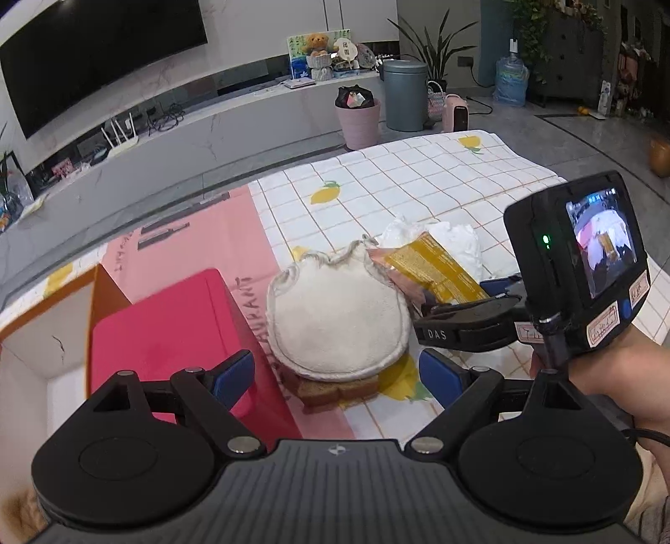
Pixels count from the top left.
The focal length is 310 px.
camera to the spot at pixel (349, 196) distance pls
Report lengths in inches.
17.9 inches
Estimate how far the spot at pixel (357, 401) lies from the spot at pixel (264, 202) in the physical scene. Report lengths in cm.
34.2 centimeters
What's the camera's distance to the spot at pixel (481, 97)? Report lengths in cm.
200.4 centimeters
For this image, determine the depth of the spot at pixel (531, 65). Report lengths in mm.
1706 millimeters
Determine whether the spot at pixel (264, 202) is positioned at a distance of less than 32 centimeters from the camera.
No
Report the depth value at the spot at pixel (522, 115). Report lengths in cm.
173.6 centimeters
